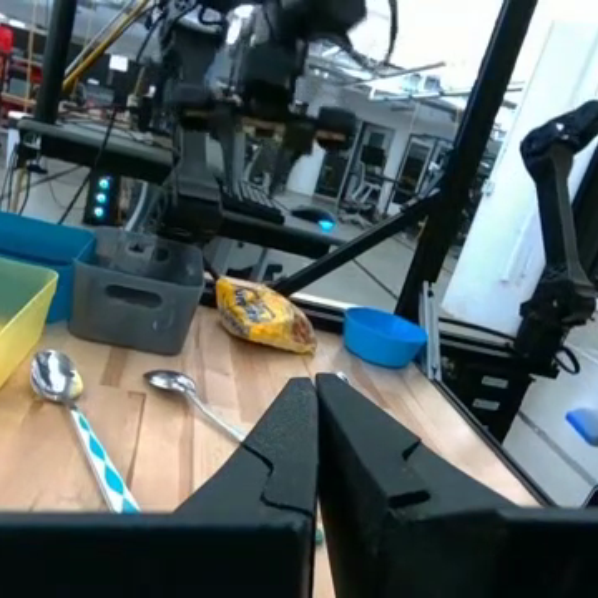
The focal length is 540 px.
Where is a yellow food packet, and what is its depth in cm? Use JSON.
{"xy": [264, 318], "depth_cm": 66.0}
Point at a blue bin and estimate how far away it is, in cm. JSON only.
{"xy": [386, 339], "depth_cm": 69.8}
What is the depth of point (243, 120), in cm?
53.8
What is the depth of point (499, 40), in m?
0.694
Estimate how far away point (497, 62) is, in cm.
70.2
